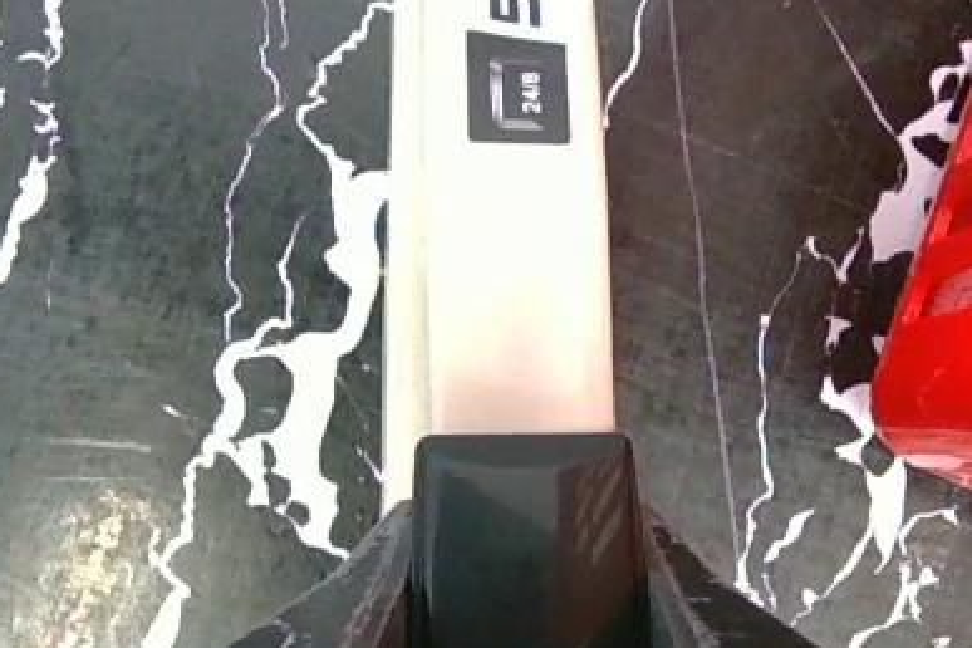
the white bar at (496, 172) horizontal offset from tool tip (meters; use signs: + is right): -0.004
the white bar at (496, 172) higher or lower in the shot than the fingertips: higher
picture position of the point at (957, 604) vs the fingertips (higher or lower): lower
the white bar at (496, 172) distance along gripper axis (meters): 0.021
